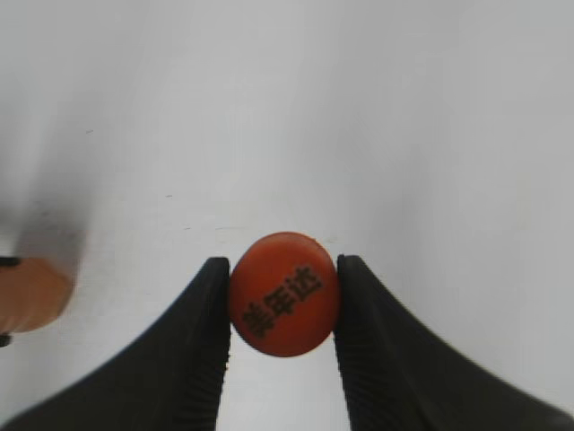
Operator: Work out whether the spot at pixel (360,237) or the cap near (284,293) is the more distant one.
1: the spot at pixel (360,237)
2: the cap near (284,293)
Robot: 1
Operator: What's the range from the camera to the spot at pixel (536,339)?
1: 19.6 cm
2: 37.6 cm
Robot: 2
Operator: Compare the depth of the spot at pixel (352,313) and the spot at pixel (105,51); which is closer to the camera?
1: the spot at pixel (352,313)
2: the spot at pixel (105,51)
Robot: 1
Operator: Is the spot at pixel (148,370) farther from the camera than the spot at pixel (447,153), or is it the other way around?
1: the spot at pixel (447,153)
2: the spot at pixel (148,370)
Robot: 1
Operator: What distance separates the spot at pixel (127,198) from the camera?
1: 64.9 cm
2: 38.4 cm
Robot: 2
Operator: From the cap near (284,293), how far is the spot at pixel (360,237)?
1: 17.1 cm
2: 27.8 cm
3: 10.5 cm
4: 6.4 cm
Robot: 2
